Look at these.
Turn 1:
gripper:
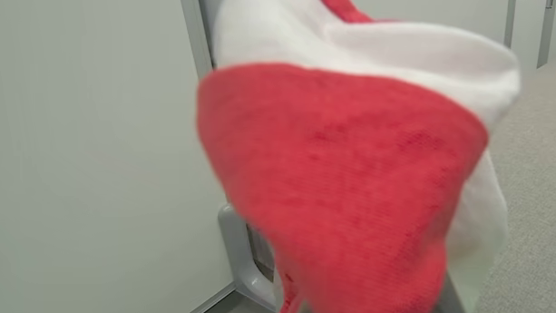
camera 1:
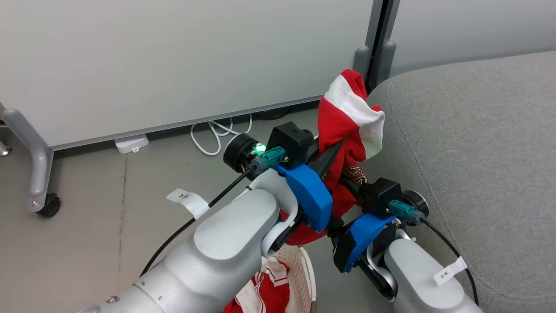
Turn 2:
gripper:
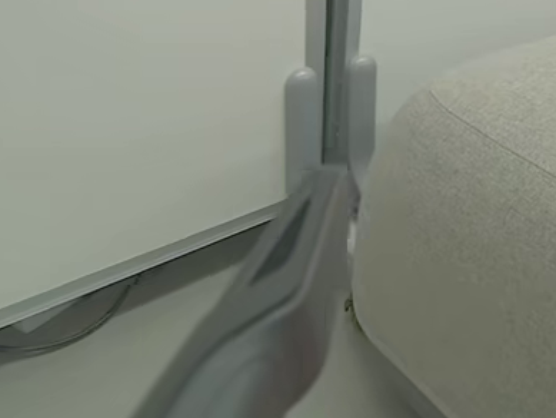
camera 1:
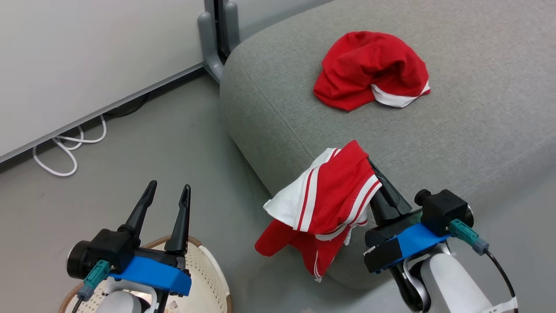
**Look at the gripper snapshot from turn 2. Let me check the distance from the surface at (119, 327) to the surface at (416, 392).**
13.6 inches

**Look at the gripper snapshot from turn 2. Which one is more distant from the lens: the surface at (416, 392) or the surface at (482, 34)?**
The surface at (482, 34)

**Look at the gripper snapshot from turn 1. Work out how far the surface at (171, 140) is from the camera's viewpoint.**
27.6 inches

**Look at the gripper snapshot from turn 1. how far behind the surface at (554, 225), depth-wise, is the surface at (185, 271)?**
14.5 inches

